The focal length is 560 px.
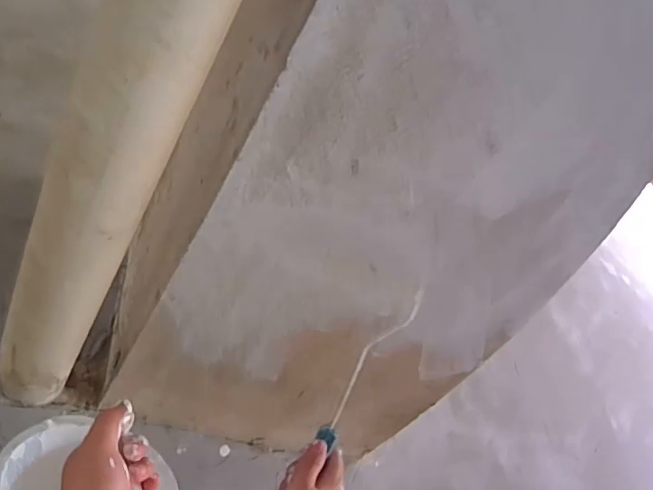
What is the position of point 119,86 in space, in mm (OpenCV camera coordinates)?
(-162, -128, 412)

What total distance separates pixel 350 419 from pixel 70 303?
48.4cm

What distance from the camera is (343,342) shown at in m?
0.737

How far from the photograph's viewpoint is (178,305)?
0.643 meters

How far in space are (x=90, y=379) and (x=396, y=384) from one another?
1.548 ft

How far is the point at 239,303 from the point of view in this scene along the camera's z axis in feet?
2.149

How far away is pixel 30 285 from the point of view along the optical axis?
0.564 m

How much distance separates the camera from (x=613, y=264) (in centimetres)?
267.6

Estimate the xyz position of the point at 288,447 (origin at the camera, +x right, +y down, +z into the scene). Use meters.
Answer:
(-0.049, 0.339, 0.904)

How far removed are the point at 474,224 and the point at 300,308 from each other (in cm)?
22.9

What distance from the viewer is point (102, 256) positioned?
1.797 feet

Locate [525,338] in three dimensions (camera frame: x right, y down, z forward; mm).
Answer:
(634, 288, 1653)

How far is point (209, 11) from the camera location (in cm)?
39.7

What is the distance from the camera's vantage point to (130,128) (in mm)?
443

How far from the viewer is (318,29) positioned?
0.441 metres
